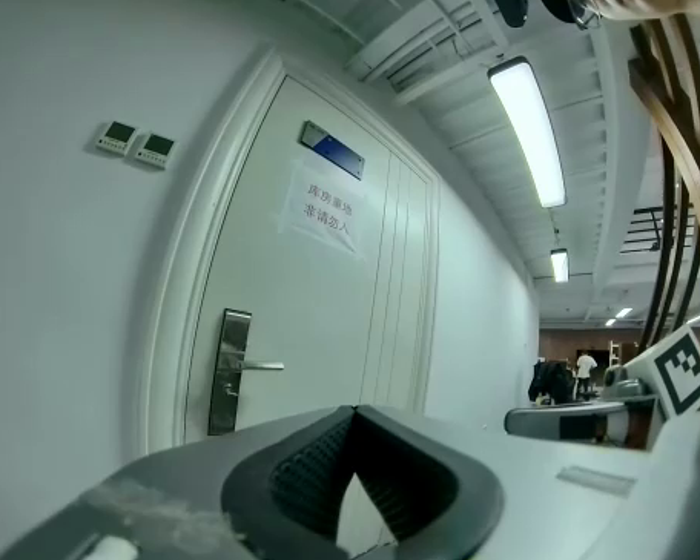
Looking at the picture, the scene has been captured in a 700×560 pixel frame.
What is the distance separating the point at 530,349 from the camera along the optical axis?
9.253ft

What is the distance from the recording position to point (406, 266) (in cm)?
101.9

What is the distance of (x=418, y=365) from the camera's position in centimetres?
103.2

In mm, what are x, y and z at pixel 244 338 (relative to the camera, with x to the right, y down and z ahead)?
(-277, 154, 567)

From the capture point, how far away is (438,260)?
1166mm

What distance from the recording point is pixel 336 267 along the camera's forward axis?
781 millimetres

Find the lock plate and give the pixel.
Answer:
(226,372)

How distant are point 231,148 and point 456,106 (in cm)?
134.3

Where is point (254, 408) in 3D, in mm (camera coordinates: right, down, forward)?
(-267, 361, 567)

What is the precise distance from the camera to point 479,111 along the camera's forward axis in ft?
3.73

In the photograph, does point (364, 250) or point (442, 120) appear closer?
point (364, 250)

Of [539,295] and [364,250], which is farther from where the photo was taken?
[539,295]

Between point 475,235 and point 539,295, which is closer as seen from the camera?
point 475,235

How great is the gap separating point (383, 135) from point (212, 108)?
75.0 centimetres

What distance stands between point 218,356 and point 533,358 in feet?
13.82

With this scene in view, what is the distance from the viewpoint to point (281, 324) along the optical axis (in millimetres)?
644

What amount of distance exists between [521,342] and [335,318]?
277.6 cm

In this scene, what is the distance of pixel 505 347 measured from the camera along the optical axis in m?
1.96
